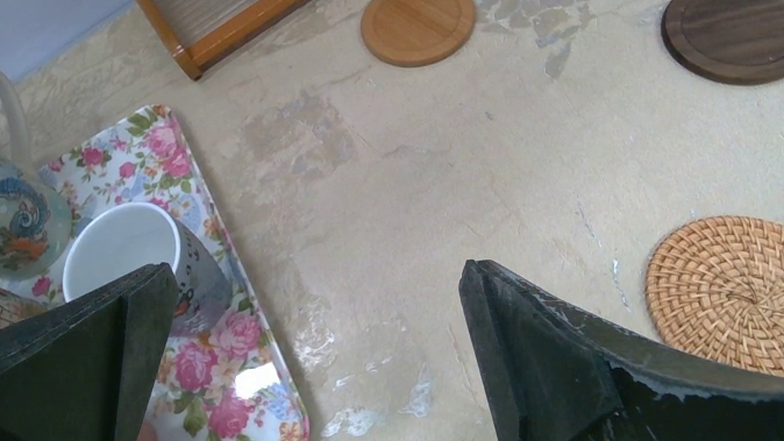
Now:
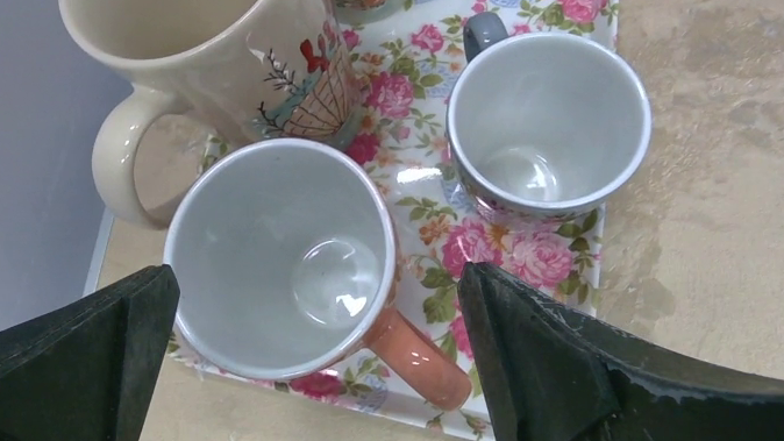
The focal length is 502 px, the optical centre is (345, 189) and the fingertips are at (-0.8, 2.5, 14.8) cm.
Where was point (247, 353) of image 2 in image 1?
out of view
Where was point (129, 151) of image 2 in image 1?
out of view
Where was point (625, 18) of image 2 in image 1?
[208, 155]
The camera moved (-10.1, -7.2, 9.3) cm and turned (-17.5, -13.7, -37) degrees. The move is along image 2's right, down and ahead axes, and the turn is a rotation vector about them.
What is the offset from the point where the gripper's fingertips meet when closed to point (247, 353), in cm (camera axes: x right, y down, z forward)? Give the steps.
Same point in image 1: out of view, so can't triangulate
Depth by eye ≈ 17.2 cm
Right of the camera = (x - centre x) * depth / focal length = (247 - 345) * 17.2 / 502 = -3.4 cm
Down from the camera = (y - centre y) * depth / focal length = (353 - 189) * 17.2 / 502 = 5.6 cm
From the fingertips = (right, down, depth) - fingertips = (-3.4, 5.6, 17.2) - (-0.8, 2.5, 14.8) = (-2.6, 3.1, 2.4) cm
If I closed now, would that point be between the fingertips? no
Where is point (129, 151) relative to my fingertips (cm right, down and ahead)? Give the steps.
Same point in image 1: out of view, so can't triangulate
Depth by eye ≈ 17.0 cm
Right of the camera = (x - centre x) * depth / focal length = (129 - 345) * 17.0 / 502 = -7.3 cm
Down from the camera = (y - centre y) * depth / focal length = (151 - 189) * 17.0 / 502 = -1.3 cm
From the fingertips = (right, down, depth) - fingertips = (-7.3, -1.3, 17.0) - (-0.8, 2.5, 14.8) = (-6.5, -3.8, 2.2) cm
If I closed now, would that point be between the fingertips? no
